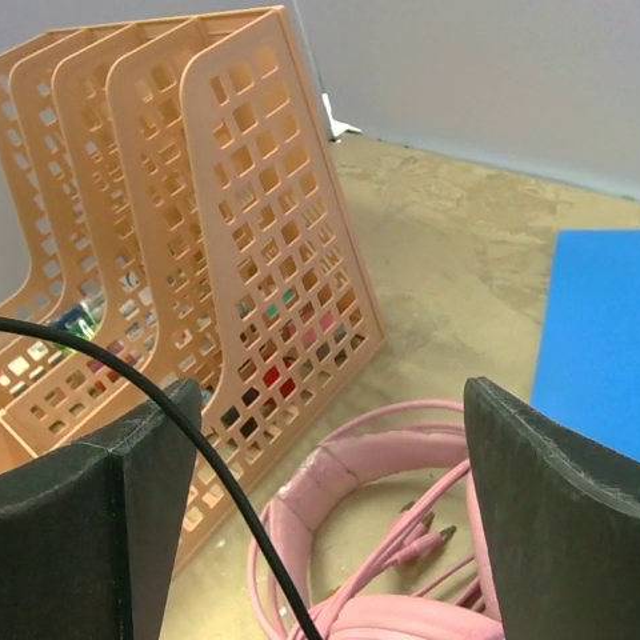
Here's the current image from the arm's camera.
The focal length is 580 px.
[request] To grab the pink headset, do I steer left or right?
[reply] right
[request] Looking down the gripper's axis, how far ahead of the tips is the pink headset? [centimeters] Digits only.
[reply] 8.9
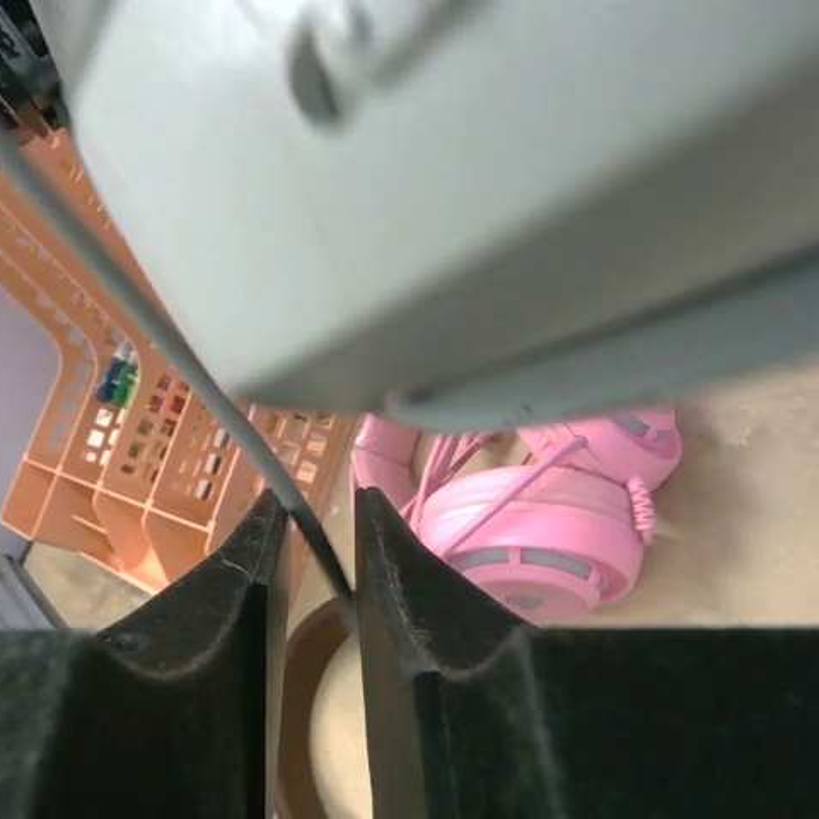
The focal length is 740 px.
[request] To grab the pink headset, do I steer left or right?
[reply] right
[request] Looking down the gripper's axis, how far ahead of the tips is the pink headset? [centimeters] Digits only.
[reply] 7.8
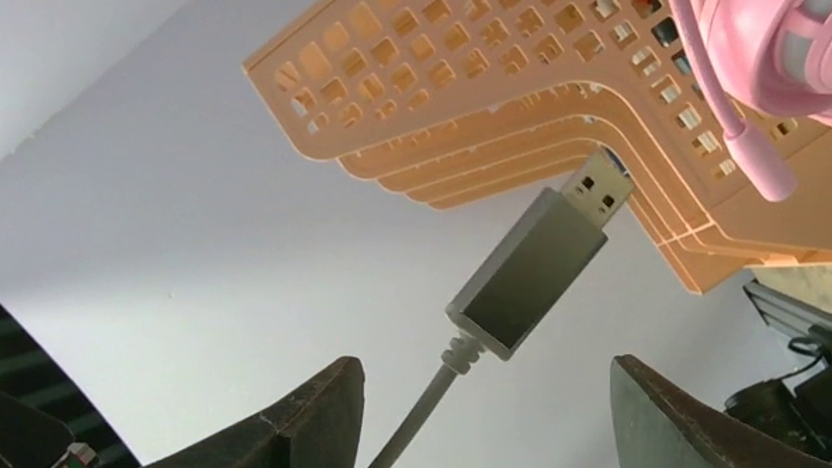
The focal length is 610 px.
[request] To grab the pink headset, do I steer left or right?
[reply] right
[request] Looking down the gripper's axis, how far ahead of the tips is the pink headset? [centimeters] Digits only.
[reply] 6.1
